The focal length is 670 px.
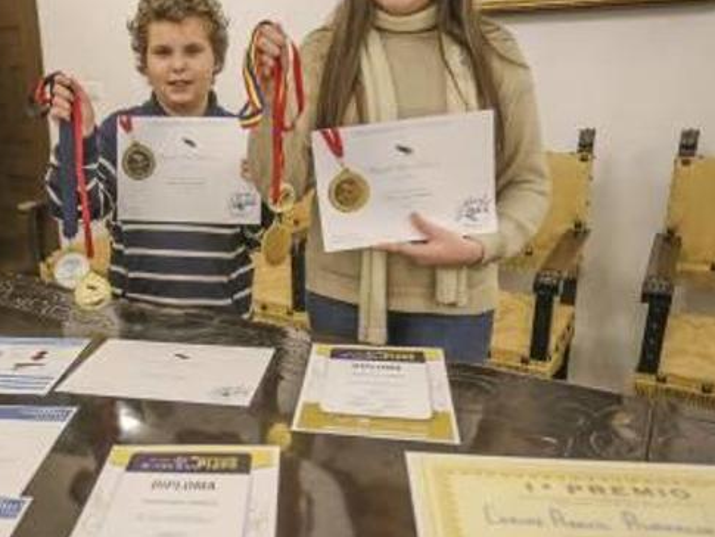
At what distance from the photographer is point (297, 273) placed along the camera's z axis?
214 centimetres

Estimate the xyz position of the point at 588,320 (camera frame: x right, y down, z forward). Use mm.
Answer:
(823, 190, 2591)

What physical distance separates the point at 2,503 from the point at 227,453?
235mm

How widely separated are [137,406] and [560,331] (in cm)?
153

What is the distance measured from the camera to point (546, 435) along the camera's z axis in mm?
811

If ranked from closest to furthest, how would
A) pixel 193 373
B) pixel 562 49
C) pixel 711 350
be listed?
pixel 193 373 → pixel 711 350 → pixel 562 49

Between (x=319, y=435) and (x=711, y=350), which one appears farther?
(x=711, y=350)

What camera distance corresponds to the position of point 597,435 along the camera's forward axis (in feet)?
2.68

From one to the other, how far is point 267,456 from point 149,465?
5.0 inches

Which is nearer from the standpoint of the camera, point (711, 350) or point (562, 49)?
point (711, 350)

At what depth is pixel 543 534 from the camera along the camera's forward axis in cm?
64

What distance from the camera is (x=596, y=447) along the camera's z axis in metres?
0.79

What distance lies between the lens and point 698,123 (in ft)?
7.53

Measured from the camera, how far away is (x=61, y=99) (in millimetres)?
1124

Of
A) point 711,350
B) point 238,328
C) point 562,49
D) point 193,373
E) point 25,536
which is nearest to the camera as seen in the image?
point 25,536

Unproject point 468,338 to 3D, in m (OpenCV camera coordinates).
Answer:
(0.20, 0.13, 1.30)

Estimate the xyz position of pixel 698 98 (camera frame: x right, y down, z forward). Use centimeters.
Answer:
(104, -53, 227)

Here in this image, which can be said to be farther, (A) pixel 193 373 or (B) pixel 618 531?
(A) pixel 193 373

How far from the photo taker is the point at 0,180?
3785 millimetres

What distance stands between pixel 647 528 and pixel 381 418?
0.29 metres

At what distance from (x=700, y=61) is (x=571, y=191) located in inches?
20.6

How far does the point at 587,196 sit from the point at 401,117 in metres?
1.31

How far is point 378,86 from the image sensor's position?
46.6 inches
